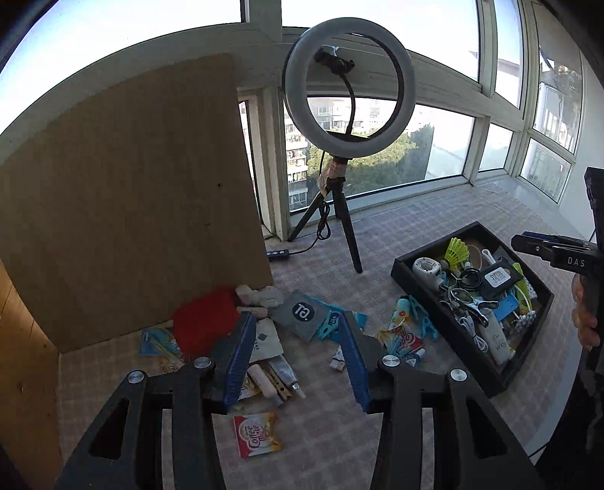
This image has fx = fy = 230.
Prompt: Does the camera see the point at (165, 242) from a shorter distance than the point at (164, 84)? Yes or no?
Response: no

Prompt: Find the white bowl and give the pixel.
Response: not visible

Prompt: What depth would a depth sensor at the camera report for the wooden board at (123, 196)? I need it in mm. Number only.
Response: 262

Prompt: Point to a red pouch, then give the depth in mm.
Response: (203, 321), 332 millimeters

